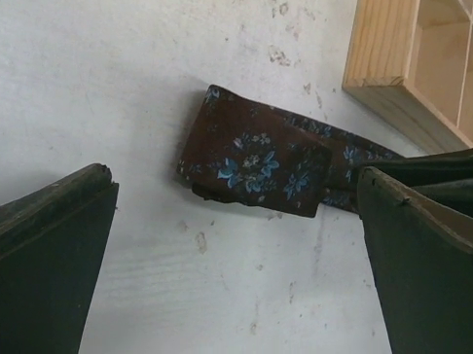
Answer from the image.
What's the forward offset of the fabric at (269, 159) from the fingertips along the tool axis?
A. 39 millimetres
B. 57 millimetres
A
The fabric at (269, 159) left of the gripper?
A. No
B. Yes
A
